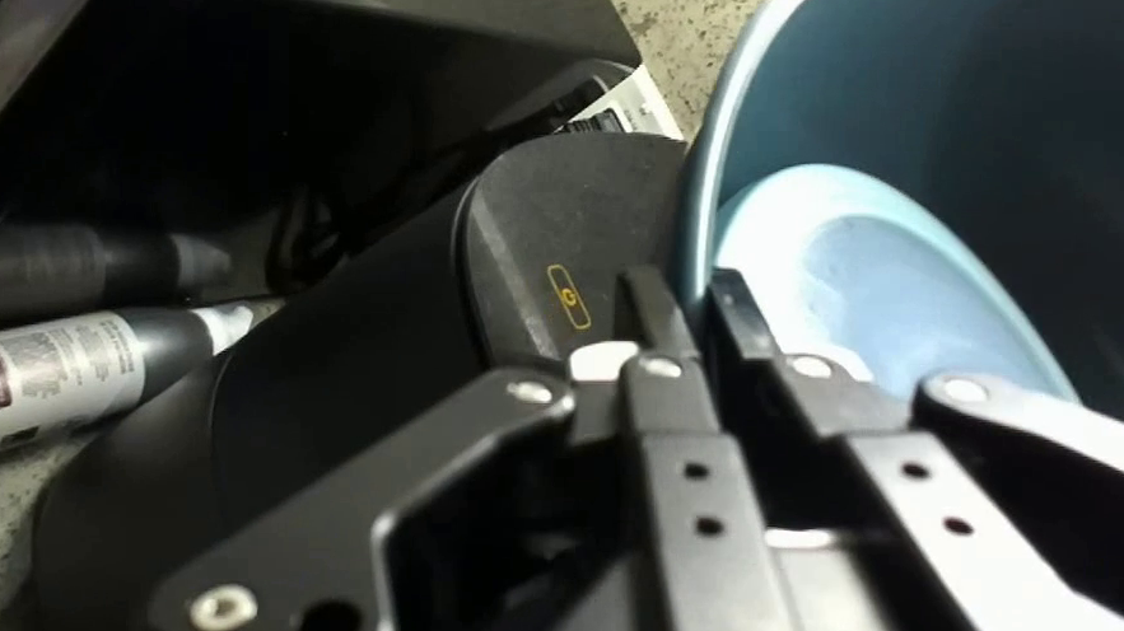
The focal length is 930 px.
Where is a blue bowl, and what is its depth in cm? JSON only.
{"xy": [1048, 129], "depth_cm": 23.5}
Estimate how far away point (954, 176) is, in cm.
24.2
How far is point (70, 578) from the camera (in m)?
0.386
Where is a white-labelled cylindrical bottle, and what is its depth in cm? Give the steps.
Location: (31, 388)
Opposite edges: (25, 327), (59, 433)
Apparent span = √((59 - 25)² + (433 - 327)²) = 111 px
Real span ≈ 5.0 cm
Distance from the camera = focal length · real span / apparent span = 930 · 5.0 / 111 = 41.9 cm
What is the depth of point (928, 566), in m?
0.084
